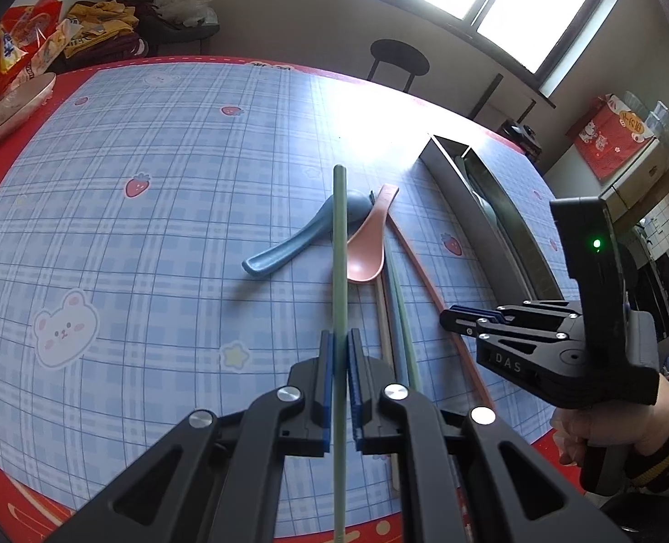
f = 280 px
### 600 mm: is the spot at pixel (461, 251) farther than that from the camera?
no

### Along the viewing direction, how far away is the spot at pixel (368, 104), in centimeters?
41.2 cm

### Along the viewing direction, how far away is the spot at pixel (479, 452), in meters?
0.054 m

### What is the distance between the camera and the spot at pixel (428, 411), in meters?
0.071 m

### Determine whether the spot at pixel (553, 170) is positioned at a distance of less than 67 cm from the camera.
no

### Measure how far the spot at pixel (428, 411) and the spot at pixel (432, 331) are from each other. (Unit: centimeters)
16.4 cm

